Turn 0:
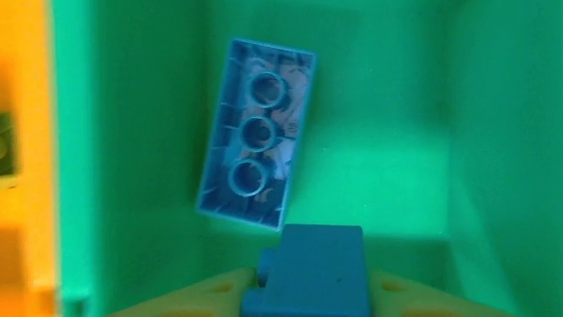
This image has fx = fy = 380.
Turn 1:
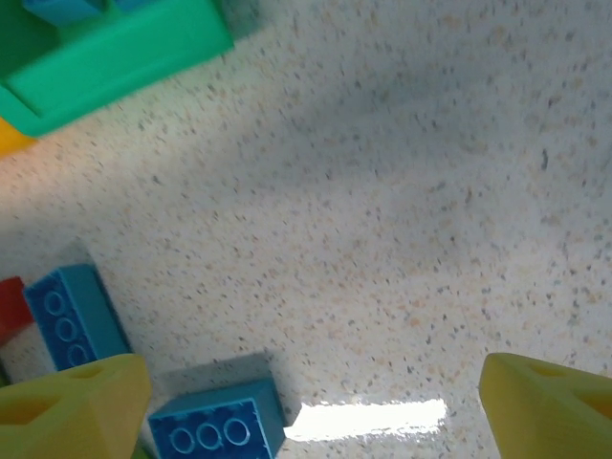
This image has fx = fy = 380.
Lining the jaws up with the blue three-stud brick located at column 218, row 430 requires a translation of 5 cm to the left and 9 cm down.
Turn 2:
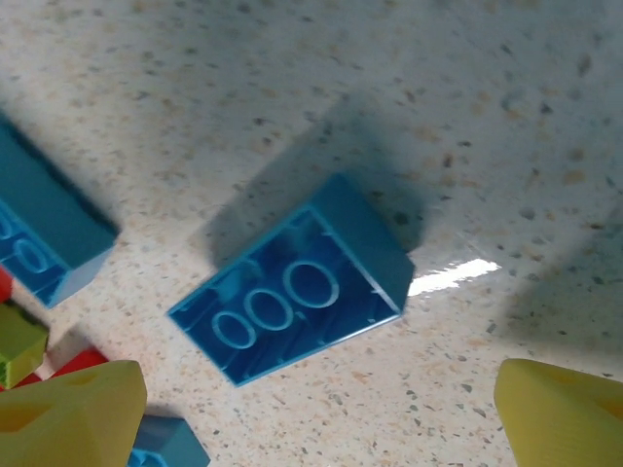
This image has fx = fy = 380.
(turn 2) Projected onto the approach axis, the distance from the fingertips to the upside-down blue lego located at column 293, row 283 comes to 1 cm.
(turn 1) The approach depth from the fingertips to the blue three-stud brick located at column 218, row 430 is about 5 cm.
